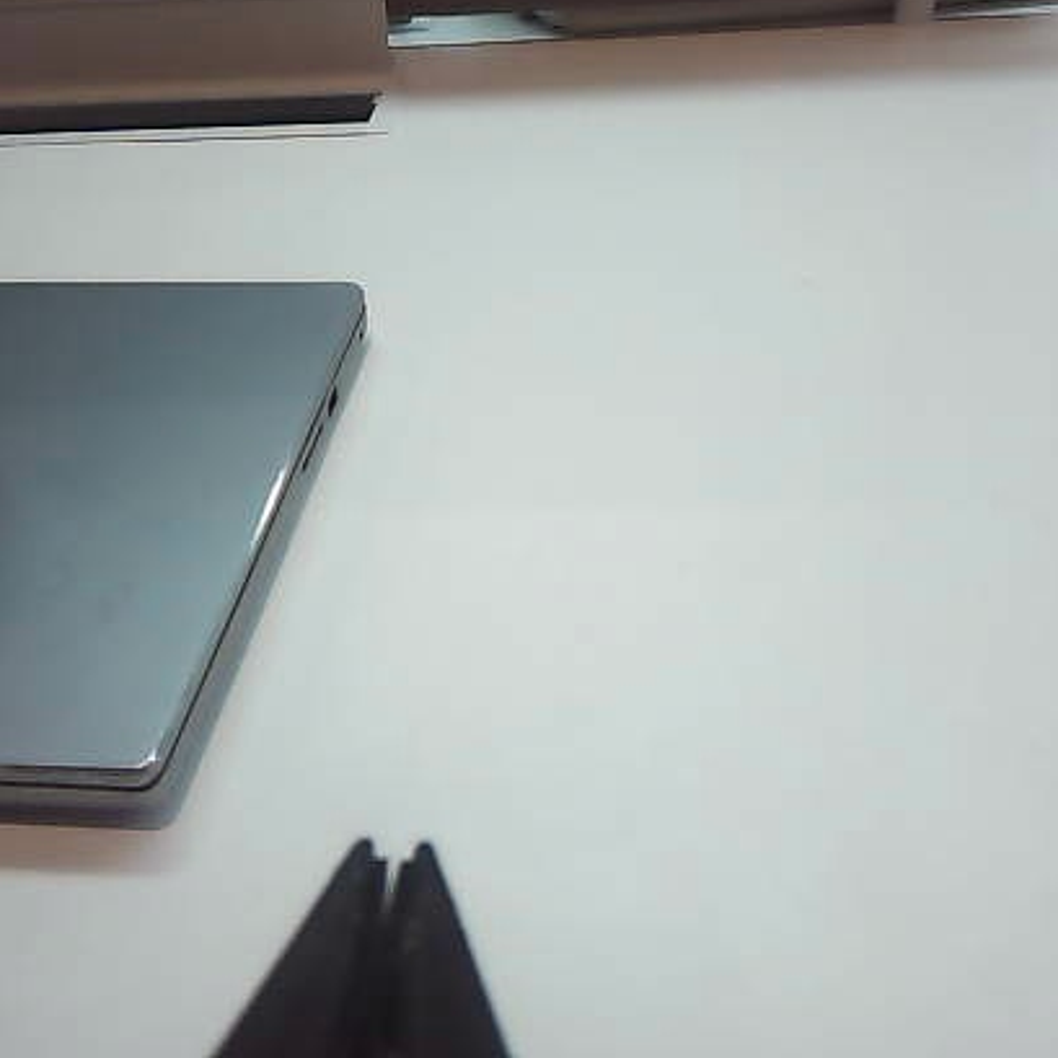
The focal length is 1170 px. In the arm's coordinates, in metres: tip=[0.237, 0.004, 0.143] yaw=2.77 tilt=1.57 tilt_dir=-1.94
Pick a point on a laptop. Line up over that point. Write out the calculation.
Laptop: at (55, 544)
Spot straight below the gripper: below the image
Offset right in the image ≈ -0.123 m
Offset up in the image ≈ 0.191 m
Image right, in the arm's axes = (cos(yaw), sin(yaw)) = (cos(2.77), sin(2.77)) = (-0.932, 0.363)
Image up, in the arm's axes = (-sin(yaw), cos(yaw)) = (-0.363, -0.932)
Move = offset right · image right + offset up · image up = -0.123 · (-0.932, 0.363) + 0.191 · (-0.363, -0.932) = (0.045, -0.223) m
Goal = tip + move = (0.237, 0.004) + (0.045, -0.223) = (0.282, -0.219) m
Length of the move = √(0.045² + (-0.223)²) = 0.227 m
Lined up already (within 0.02 m)? 0.227 ≥ 0.02, so no
